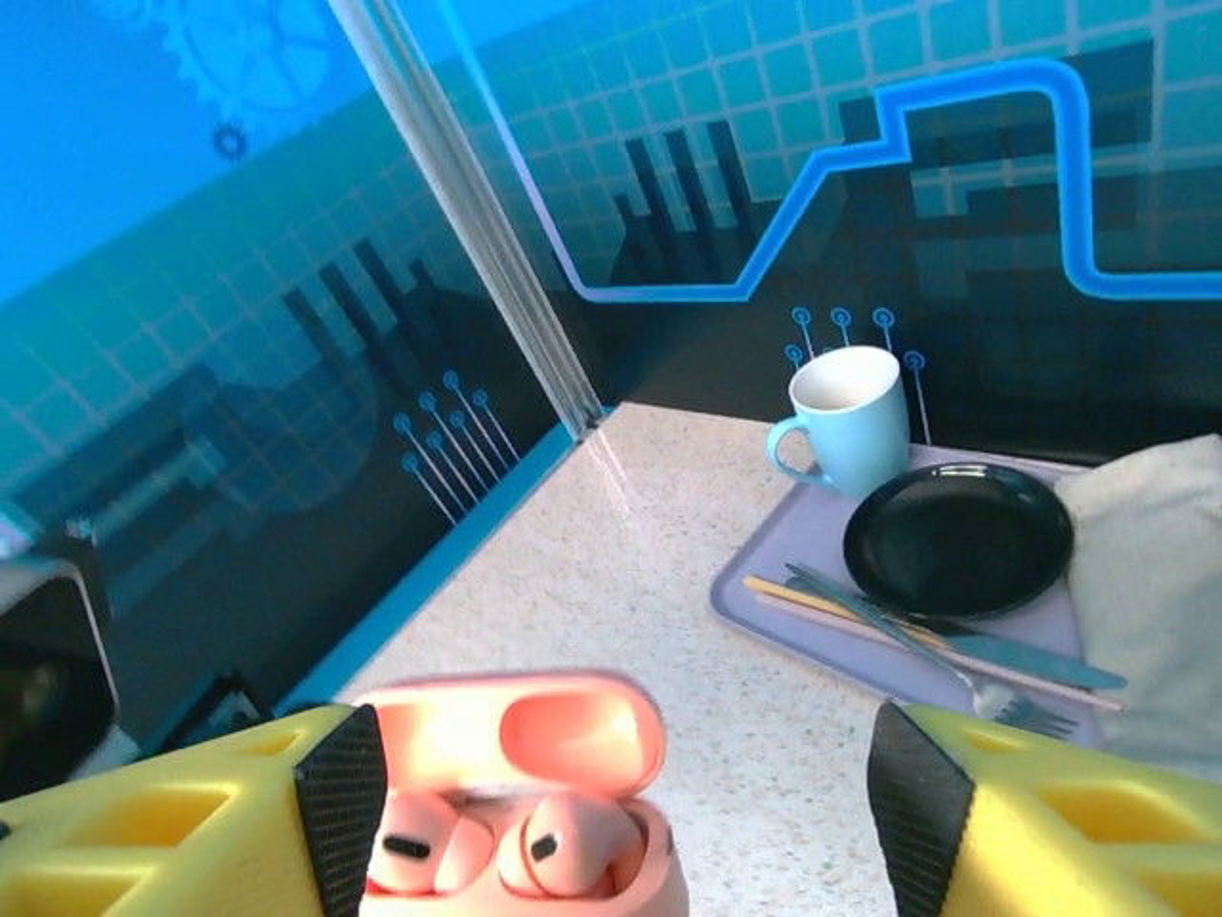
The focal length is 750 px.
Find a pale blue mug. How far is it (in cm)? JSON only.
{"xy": [846, 417], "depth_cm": 54.9}
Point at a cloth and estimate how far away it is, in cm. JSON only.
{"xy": [1156, 574], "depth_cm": 43.7}
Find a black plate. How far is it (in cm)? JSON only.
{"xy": [959, 539], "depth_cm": 53.2}
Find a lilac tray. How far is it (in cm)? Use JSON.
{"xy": [755, 564], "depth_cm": 60.5}
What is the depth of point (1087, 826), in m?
0.07
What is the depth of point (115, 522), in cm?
61.4
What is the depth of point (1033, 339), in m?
0.52
